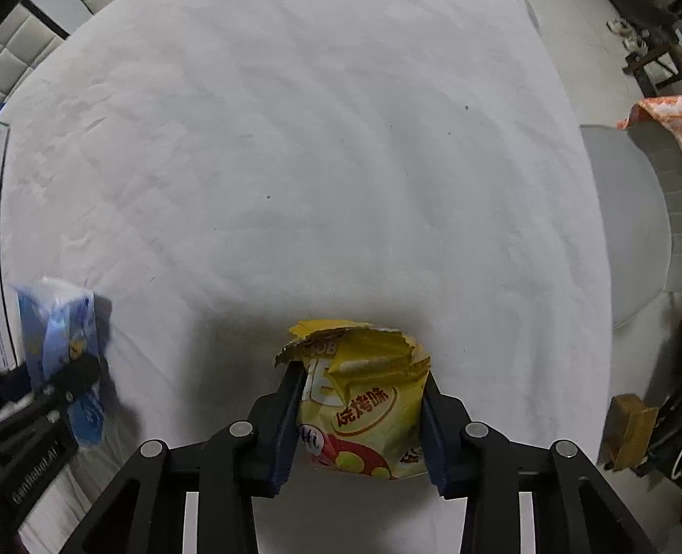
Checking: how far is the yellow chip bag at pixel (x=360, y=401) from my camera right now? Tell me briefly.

It's about 8.9 centimetres away.

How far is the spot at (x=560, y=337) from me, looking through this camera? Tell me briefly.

I'd estimate 12.1 centimetres.

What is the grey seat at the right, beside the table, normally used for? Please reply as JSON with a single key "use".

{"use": "sitting on"}

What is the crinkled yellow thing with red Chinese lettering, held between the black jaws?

A snack packet

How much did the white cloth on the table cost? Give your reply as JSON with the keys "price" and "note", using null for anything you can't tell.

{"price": null, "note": "The photo doesn't show what the cloth cost."}

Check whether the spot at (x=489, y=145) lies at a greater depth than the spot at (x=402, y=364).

yes

